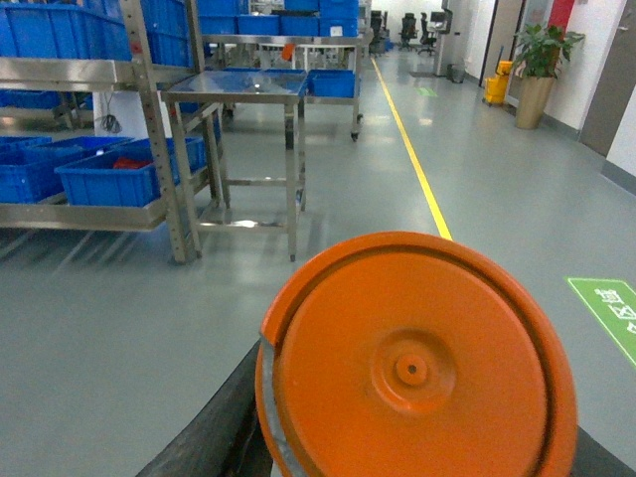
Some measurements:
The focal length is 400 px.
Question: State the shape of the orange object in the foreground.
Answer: Round, with a small circle in its center.

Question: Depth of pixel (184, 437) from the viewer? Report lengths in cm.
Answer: 6.6

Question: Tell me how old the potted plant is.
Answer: Can't tell from the photo.

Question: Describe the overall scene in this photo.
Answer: This is a long indoor space that looks like a warehouse or workshop, with metal shelves of blue bins on the left and a grey floor marked by a yellow line. A potted plant and something yellow stand along the right side, and office chairs are visible far back. A large round orange object fills the lower foreground.

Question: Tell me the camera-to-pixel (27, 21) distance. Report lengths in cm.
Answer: 128.4

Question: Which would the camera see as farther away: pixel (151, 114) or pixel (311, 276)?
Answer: pixel (151, 114)

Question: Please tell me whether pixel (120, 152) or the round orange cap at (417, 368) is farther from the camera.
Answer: pixel (120, 152)

